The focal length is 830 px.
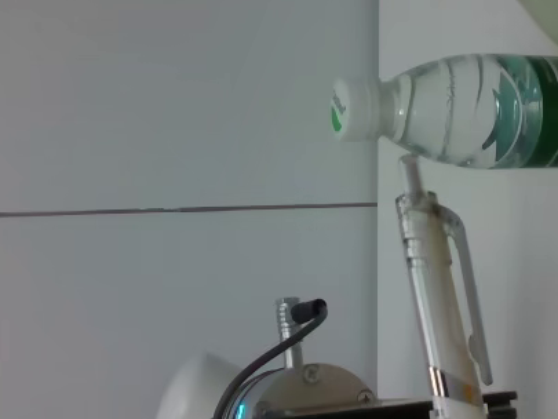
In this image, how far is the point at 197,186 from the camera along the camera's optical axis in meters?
0.859

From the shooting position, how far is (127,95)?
83.6 cm

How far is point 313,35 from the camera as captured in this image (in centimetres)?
87.5

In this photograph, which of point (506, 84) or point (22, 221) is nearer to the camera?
point (506, 84)

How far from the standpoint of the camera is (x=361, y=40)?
2.910 ft

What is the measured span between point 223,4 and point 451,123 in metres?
0.494

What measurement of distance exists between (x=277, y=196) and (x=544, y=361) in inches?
15.04

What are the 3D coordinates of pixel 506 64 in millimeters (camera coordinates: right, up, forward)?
(114, 73, 412)

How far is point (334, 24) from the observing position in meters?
0.879

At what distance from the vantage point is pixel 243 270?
87.6 cm

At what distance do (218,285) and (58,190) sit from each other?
187mm

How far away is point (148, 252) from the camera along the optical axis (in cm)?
85.2

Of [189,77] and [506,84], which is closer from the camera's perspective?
[506,84]

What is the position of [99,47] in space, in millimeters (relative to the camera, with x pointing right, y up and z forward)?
(-177, 160, 826)

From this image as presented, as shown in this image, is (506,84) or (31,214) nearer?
(506,84)

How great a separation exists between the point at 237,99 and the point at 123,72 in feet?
0.387

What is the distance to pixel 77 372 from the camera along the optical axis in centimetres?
84.5

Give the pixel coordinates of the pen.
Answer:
(441, 303)
